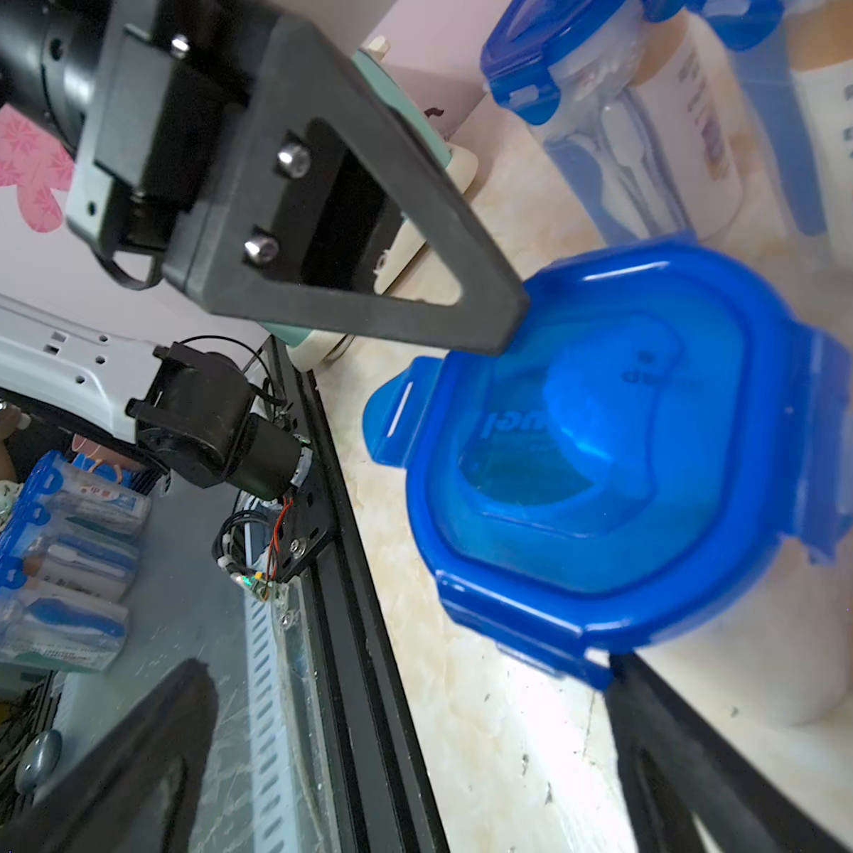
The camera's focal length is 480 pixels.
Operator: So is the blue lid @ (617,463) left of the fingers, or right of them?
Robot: right
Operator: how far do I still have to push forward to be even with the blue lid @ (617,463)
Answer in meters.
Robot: 0.017 m
